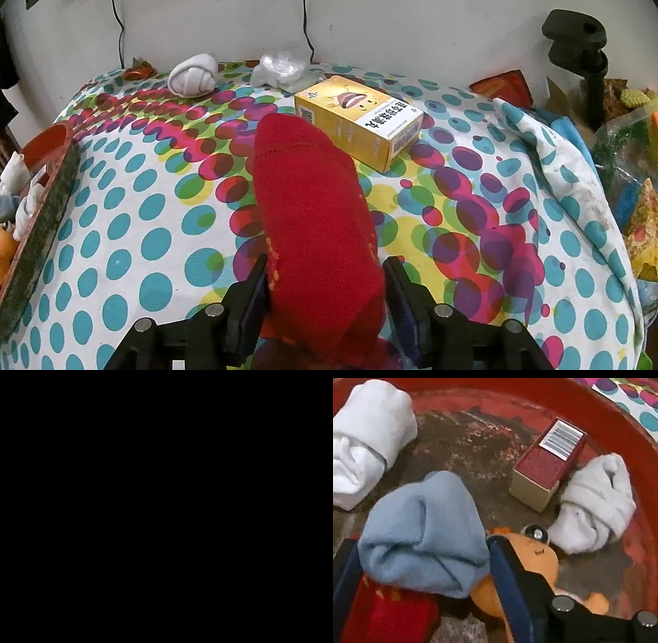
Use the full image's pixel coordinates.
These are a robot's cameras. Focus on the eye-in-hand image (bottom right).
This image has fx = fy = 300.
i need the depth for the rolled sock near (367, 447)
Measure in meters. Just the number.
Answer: 0.168
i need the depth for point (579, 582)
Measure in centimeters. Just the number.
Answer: 18.0
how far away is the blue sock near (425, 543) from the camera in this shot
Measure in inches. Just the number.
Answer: 4.0
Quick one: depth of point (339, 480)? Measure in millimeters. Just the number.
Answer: 168
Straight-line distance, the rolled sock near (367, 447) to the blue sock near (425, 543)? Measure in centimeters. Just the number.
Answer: 9.9
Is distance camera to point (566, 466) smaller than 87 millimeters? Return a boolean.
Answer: False
